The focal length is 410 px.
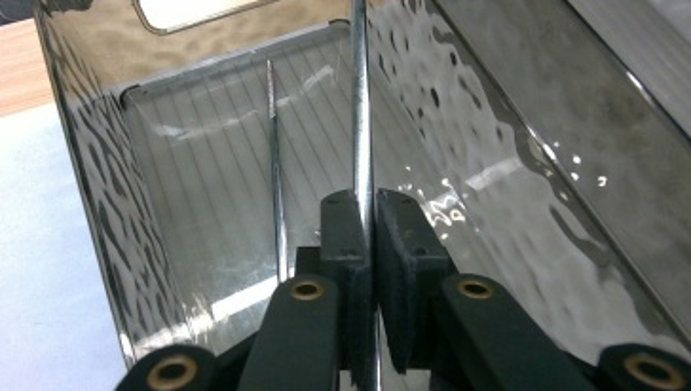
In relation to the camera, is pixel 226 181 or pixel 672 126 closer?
pixel 672 126

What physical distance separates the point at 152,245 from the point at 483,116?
15.5 centimetres

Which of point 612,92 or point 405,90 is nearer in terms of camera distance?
point 612,92

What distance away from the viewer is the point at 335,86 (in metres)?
0.243

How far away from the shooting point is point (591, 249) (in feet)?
0.482

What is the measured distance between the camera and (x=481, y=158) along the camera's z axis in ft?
0.614

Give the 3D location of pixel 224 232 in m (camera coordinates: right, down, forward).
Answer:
(-0.060, 0.018, 0.204)

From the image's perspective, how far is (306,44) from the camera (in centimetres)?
25.4

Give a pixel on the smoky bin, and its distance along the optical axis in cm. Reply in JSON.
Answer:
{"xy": [103, 158], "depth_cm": 16.2}

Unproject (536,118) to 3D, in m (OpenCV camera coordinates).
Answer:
(0.100, -0.041, 0.220)

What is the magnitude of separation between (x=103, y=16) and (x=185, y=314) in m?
0.145

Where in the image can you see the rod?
(361, 111)

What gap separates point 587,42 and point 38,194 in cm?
27.1

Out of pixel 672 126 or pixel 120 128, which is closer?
pixel 672 126

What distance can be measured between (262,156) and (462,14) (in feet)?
0.472

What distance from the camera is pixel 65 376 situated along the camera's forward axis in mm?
176

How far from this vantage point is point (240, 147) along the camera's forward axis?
22.3 centimetres

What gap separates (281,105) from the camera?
0.235 metres

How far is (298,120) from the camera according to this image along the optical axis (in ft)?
0.762
